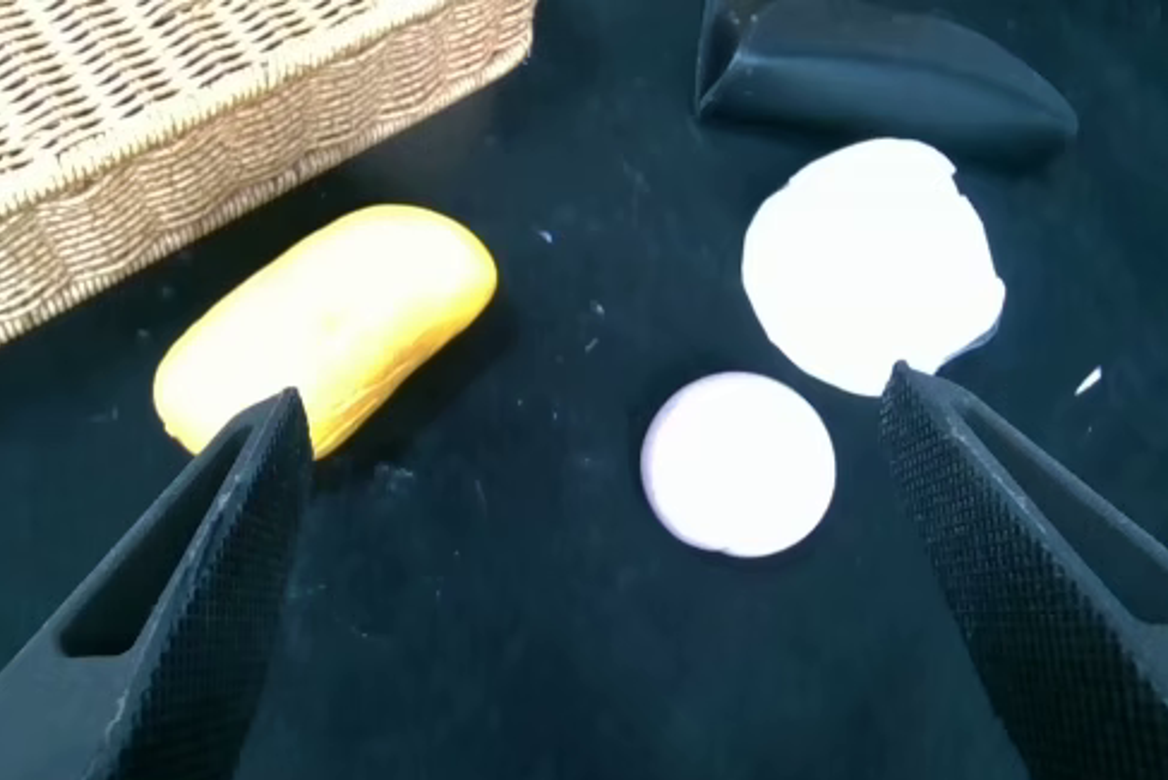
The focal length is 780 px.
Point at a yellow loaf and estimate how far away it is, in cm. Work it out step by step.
Location: (341, 315)
Edge pixels: (261, 270), (383, 400)
Span in pixels = sqrt((383 - 261)^2 + (400 - 270)^2) = 178 px
Actual span: about 5.6 cm
Depth = focal length * actual span / span in pixels = 780 * 5.6 / 178 = 24.5 cm
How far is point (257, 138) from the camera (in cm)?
26.3
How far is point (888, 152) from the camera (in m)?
0.32
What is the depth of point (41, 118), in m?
0.23
